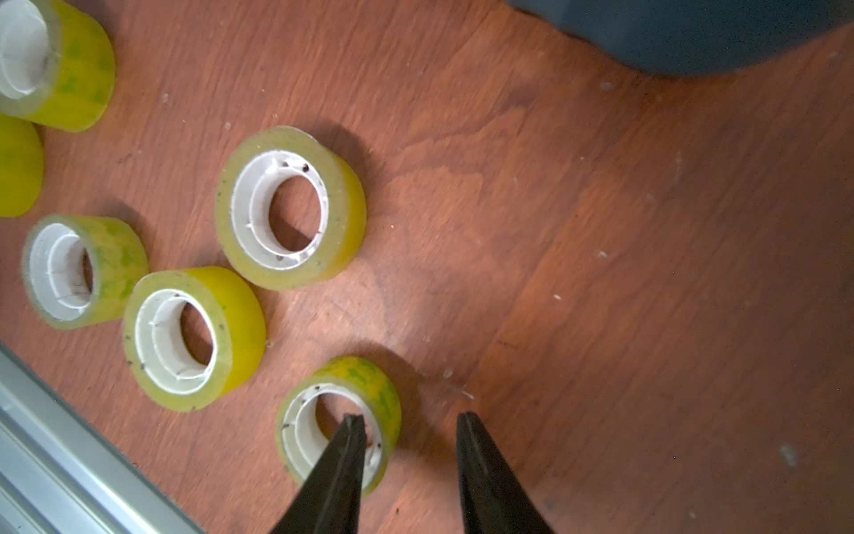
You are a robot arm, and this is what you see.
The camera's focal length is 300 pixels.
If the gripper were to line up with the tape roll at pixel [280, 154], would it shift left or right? left
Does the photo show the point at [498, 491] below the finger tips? yes
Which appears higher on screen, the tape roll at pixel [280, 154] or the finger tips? the tape roll at pixel [280, 154]
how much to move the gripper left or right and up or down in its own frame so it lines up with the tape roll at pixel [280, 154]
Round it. 0.05 metres left, 0.07 metres up
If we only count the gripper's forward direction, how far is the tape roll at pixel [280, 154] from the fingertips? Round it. 0.04 metres
